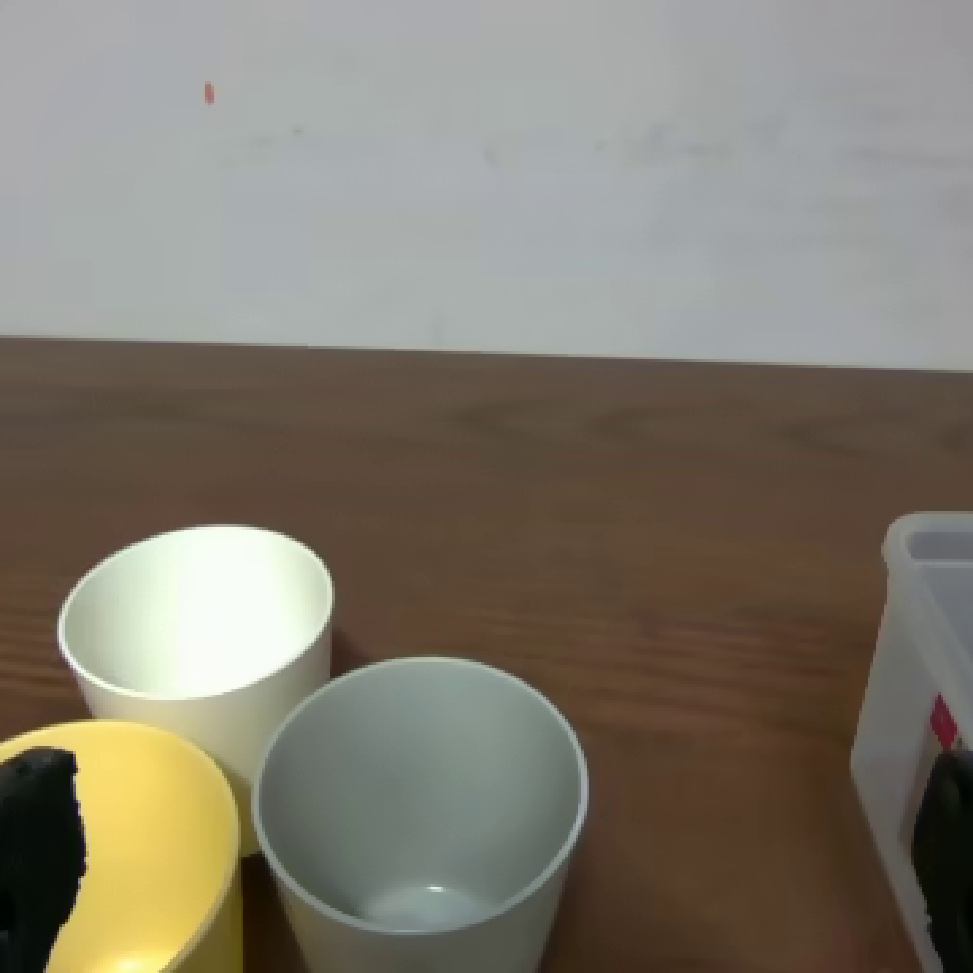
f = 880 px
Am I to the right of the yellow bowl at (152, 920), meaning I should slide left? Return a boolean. true
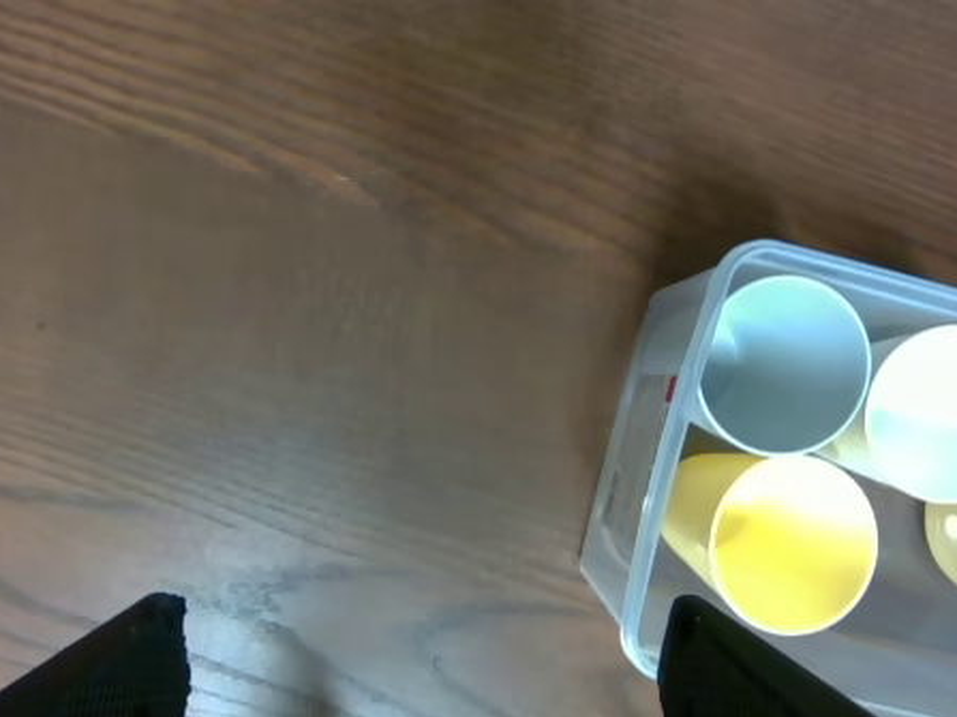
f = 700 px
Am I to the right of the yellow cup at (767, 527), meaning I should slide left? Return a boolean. false
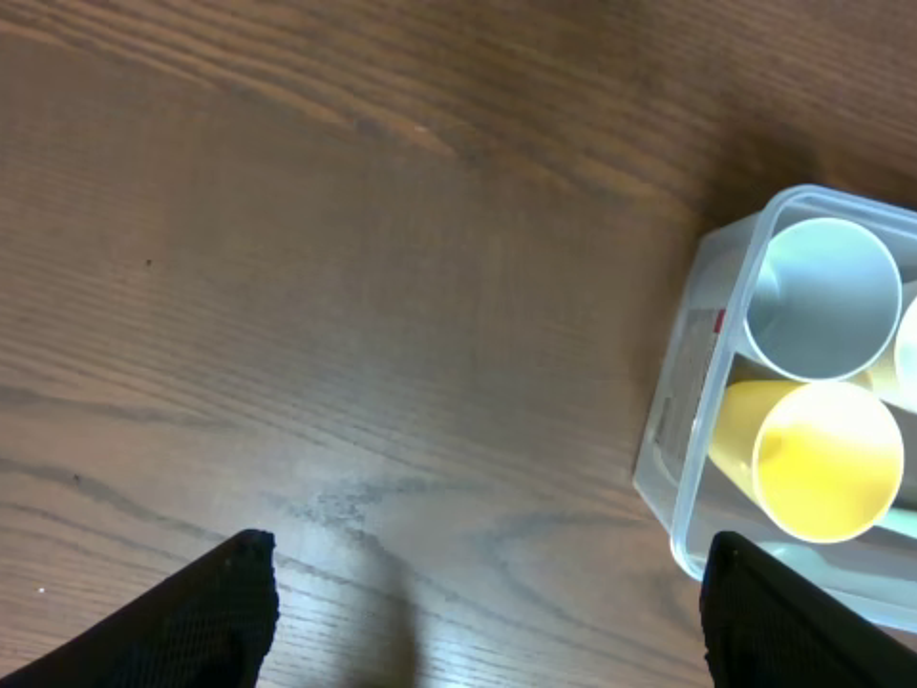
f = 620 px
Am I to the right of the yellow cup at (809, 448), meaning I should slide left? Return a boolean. false
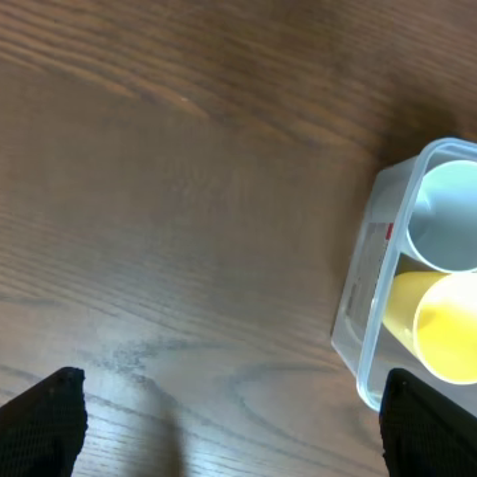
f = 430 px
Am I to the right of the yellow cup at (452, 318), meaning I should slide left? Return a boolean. false
